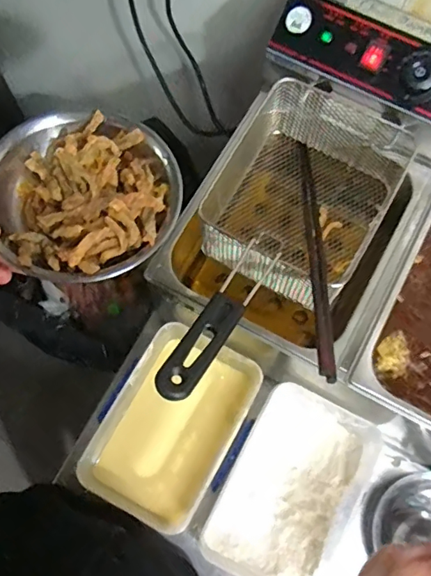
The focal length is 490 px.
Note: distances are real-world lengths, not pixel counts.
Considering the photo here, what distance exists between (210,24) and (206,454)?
0.68m

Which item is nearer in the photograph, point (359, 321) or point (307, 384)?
point (359, 321)

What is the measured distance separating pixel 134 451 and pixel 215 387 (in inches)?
5.61

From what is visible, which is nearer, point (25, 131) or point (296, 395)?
point (25, 131)

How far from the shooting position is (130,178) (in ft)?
1.43

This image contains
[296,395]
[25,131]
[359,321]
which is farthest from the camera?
[296,395]

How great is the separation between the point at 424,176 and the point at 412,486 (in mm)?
419

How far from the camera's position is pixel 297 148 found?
69.8cm

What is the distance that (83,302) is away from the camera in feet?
3.35

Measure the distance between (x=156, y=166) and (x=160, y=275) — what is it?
0.16 m

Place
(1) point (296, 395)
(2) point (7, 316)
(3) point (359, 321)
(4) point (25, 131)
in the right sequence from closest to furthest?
1. (4) point (25, 131)
2. (3) point (359, 321)
3. (1) point (296, 395)
4. (2) point (7, 316)

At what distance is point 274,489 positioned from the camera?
0.66 metres

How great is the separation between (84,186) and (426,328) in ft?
1.47

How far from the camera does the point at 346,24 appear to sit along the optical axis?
2.064 feet

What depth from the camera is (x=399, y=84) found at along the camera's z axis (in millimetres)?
618

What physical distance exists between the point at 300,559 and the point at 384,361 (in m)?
0.28

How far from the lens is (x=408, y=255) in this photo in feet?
2.06

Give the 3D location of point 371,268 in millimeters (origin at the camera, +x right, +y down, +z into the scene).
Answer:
(191, -22, 615)

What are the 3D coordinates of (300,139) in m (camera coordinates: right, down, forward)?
(0.114, -0.196, 0.684)

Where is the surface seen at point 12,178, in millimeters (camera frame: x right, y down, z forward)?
(-182, -96, 450)

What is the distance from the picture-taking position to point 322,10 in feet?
2.07

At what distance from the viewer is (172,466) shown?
66.4cm

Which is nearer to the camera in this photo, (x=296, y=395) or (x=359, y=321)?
(x=359, y=321)
